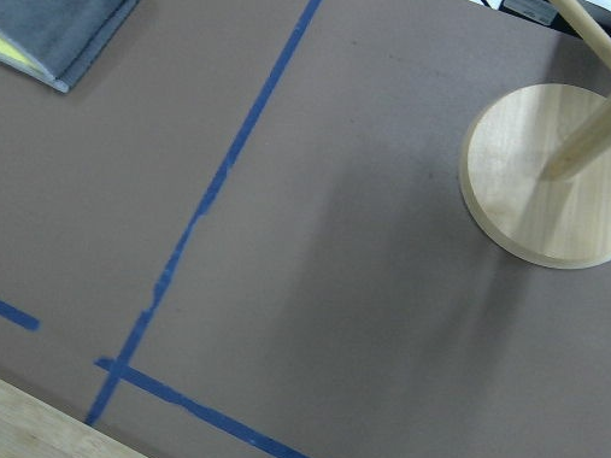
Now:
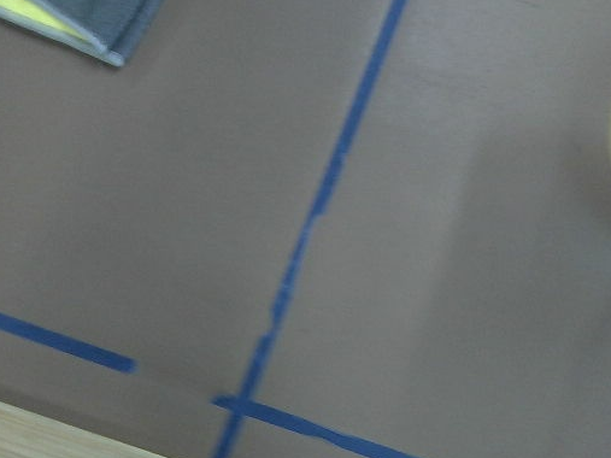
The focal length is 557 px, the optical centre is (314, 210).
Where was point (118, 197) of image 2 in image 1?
[48, 191]
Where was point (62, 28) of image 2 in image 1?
[26, 62]
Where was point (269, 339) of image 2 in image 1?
[148, 314]
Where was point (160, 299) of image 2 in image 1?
[66, 273]
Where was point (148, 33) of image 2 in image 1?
[92, 70]
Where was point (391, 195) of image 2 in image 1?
[265, 204]
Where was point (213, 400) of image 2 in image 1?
[96, 361]
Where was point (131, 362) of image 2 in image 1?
[36, 321]
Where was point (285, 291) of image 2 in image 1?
[166, 275]
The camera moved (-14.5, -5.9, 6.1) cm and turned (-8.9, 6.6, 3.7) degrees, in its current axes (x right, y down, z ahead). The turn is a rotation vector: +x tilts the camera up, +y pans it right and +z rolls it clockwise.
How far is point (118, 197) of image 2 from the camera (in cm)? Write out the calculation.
Same point in image 1: (48, 191)
Lens distortion: small
With the camera's turn undone = (48, 191) rotated by (8.9, -6.6, -3.7) degrees = (-45, 120)
Shift in x = -45 - 118 = -163 px
Pixels from centre = -45 - 314 = -359 px
Depth = (focal length * move right - pixels from centre * move ahead) / shift = (557 * (-14.5) - (-359) * 6.1) / (-163) = (-8076.5 - (-2189.9)) / (-163) = -5886.6 / (-163) = 36.1 cm
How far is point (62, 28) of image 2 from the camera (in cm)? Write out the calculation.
Same point in image 1: (26, 62)
Lens distortion: small
With the camera's turn undone = (26, 62) rotated by (8.9, -6.6, -3.7) degrees = (-94, -26)
Shift in x = -94 - 62 = -156 px
Pixels from centre = -94 - 314 = -408 px
Depth = (focal length * move right - pixels from centre * move ahead) / shift = (557 * (-14.5) - (-408) * 6.1) / (-156) = (-8076.5 - (-2488.8)) / (-156) = -5587.7 / (-156) = 35.8 cm
